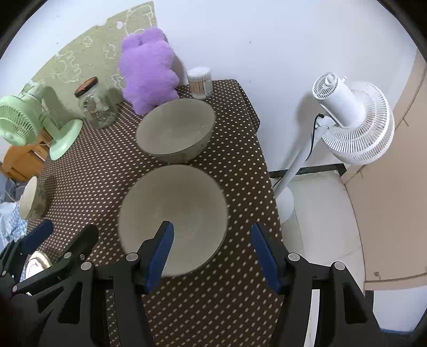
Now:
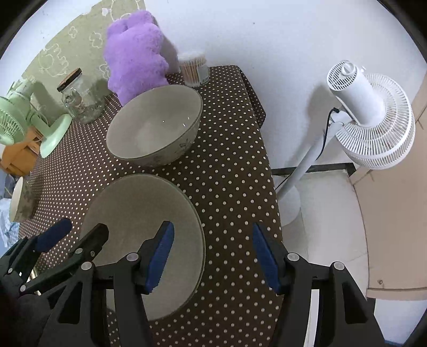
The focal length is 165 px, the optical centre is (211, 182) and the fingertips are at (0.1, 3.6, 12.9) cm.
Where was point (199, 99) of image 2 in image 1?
[212, 112]
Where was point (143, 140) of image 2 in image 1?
[165, 143]
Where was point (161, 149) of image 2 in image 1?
[185, 149]
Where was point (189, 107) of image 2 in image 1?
[204, 119]
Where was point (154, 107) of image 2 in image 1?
[174, 117]
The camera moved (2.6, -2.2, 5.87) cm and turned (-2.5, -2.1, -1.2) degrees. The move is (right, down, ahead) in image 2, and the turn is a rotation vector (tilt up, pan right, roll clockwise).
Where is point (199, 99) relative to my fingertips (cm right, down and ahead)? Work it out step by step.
In image 1: (212, 112)
Lens distortion: small
With the camera's turn undone = (212, 112) rotated by (2.5, 2.1, 1.2) degrees = (220, 103)
Parallax in x = 220 - 199 = 21 px
Pixels from centre = 220 - 211 = 9 px
Depth = (focal length * move right - pixels from centre * move ahead) / parallax = (165 * 2.6 - 9 * 5.87) / 21 = (429 - 52.83) / 21 = 376.17 / 21 = 17.9 cm
Right of the camera: about -1.5 cm
Down from the camera: about -9.9 cm
Offset = (right, down, depth) - fingertips = (-1.5, -9.9, 17.9) - (0.1, 3.6, 12.9) = (-1.6, -13.5, 5.0) cm
Between the fingers? no
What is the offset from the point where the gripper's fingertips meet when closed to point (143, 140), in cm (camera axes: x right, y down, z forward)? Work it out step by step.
In image 1: (165, 143)
Lens distortion: too large to triangulate
Depth: about 20.6 cm
Right of the camera: about -9.4 cm
Down from the camera: about -5.8 cm
Offset = (right, down, depth) - fingertips = (-9.4, -5.8, 20.6) - (0.1, 3.6, 12.9) = (-9.5, -9.4, 7.7) cm
Between the fingers? no
